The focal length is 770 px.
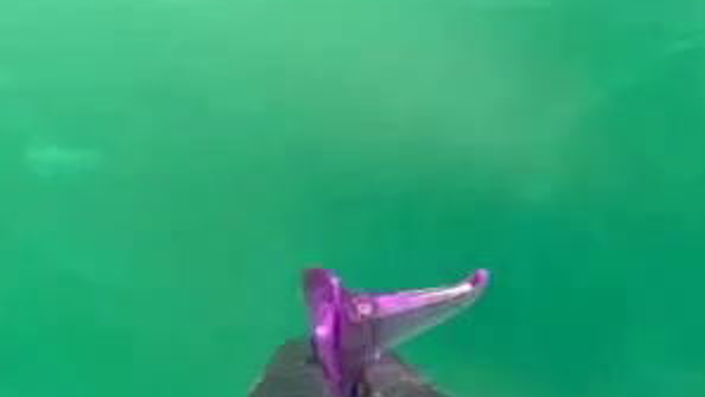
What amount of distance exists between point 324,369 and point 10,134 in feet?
0.28

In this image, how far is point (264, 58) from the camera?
124mm

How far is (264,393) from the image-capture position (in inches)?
3.37

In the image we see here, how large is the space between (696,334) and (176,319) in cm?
8.2

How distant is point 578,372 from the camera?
11.3cm

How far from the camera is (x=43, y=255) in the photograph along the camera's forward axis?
14.2cm

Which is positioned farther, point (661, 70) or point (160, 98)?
point (160, 98)

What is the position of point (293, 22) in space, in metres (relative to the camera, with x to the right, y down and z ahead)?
(-0.009, -0.027, 0.121)

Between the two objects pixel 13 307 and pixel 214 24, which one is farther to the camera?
pixel 13 307

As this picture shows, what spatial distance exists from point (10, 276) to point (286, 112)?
67 millimetres

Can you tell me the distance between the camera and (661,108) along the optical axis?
0.11m

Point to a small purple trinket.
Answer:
(385, 314)

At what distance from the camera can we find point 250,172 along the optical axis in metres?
0.13

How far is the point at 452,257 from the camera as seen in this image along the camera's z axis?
0.386ft

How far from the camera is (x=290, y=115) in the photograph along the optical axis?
0.404ft

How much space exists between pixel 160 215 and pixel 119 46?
3.0 centimetres

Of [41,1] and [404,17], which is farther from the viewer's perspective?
[41,1]

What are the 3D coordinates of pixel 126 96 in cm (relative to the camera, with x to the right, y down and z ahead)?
(-3.9, -1.8, 13.3)
